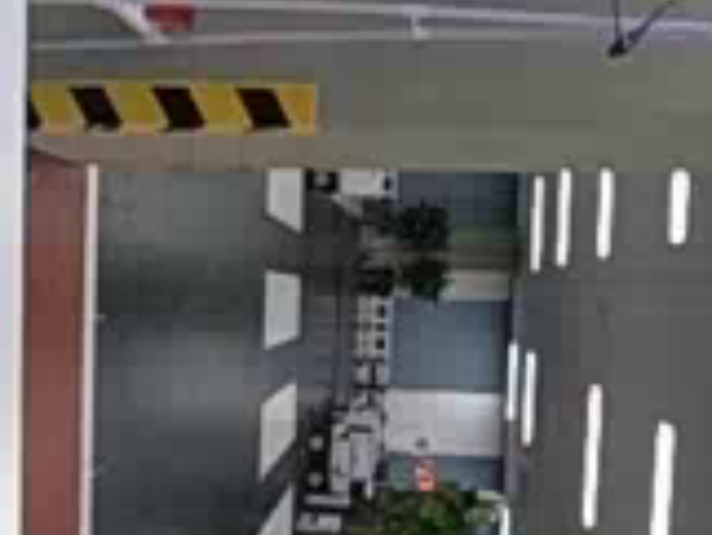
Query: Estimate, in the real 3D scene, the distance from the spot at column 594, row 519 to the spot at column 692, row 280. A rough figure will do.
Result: approximately 3.2 m
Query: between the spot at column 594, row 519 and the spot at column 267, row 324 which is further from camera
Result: the spot at column 594, row 519
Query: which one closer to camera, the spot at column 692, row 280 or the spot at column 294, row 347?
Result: the spot at column 692, row 280
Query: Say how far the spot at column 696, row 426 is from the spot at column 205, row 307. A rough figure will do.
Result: approximately 3.0 m
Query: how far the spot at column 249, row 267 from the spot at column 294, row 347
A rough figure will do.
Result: approximately 2.3 m
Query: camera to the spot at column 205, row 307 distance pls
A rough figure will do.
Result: approximately 4.8 m
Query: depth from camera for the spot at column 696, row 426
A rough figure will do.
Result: approximately 5.8 m
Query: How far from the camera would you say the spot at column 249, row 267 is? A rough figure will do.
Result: approximately 6.0 m
